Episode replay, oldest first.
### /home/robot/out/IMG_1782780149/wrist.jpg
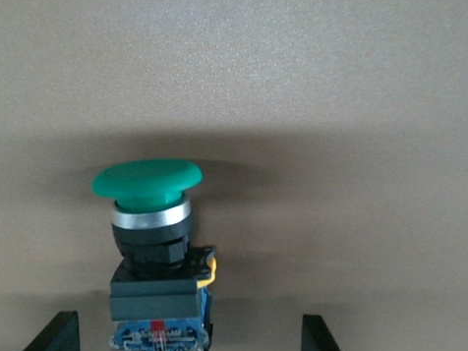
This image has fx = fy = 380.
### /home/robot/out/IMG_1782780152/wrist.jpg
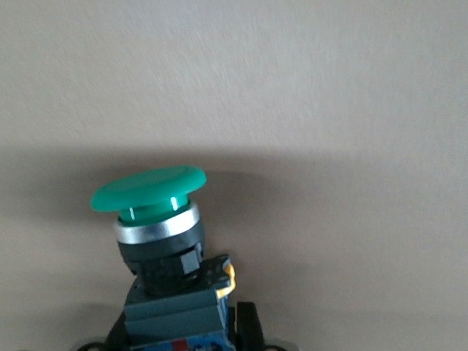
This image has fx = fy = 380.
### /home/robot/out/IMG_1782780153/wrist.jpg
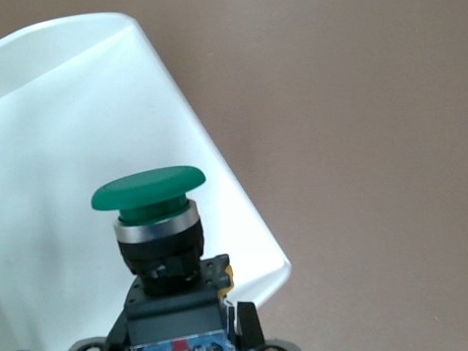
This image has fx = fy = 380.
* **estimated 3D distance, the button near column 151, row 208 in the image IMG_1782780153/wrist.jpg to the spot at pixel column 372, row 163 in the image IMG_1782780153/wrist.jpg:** 33 centimetres
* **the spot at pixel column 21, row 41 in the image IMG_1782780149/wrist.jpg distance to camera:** 14 centimetres
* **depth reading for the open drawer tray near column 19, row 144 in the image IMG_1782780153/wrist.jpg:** 32 centimetres
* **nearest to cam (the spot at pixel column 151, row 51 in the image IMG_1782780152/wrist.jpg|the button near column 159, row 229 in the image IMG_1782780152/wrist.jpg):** the button near column 159, row 229 in the image IMG_1782780152/wrist.jpg
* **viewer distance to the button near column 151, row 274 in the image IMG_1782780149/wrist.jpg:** 14 centimetres
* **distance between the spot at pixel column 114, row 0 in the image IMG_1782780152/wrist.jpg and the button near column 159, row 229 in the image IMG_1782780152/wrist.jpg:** 9 centimetres
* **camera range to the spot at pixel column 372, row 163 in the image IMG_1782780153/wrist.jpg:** 41 centimetres
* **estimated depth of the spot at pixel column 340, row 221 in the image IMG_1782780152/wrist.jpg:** 16 centimetres
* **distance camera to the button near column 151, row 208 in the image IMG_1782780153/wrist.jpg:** 12 centimetres
